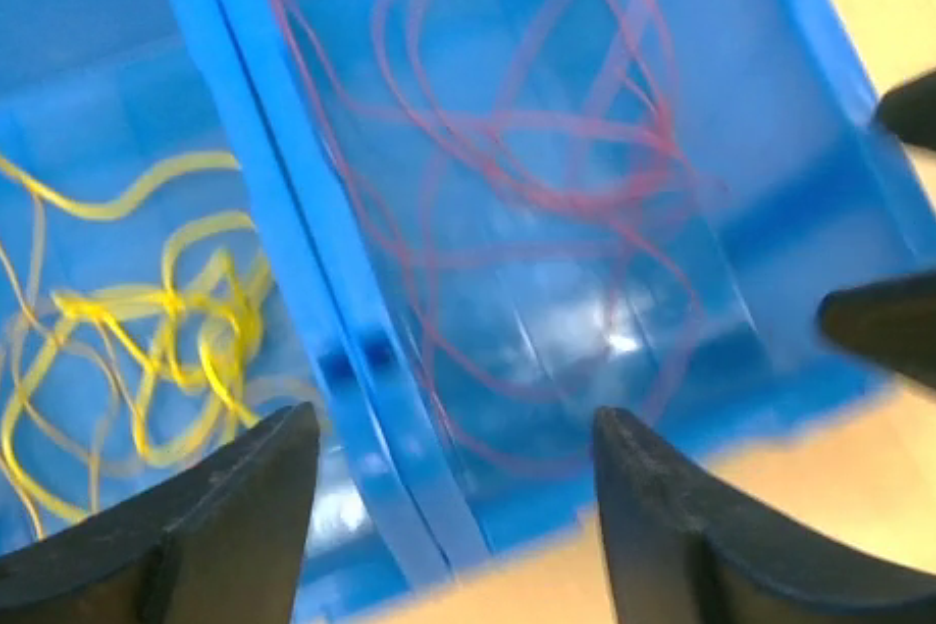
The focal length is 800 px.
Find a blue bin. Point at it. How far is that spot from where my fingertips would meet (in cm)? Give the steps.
Where the fingertips would meet: pixel (453, 420), depth ≈ 14.9 cm
Blue bin: pixel (812, 209), depth ≈ 23.5 cm
Forward = object depth − fingertip depth = 23.5 − 14.9 = 8.6 cm
Right of the fingertips ≈ 10.3 cm
Down from the fingertips ≈ -5.3 cm
Distance = √(forward² + right² + down²) = √(8.6² + 10.3² + (-5.3)²) = 14.4 cm
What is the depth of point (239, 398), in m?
0.29
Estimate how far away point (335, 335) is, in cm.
19.1
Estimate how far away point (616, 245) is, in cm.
30.8
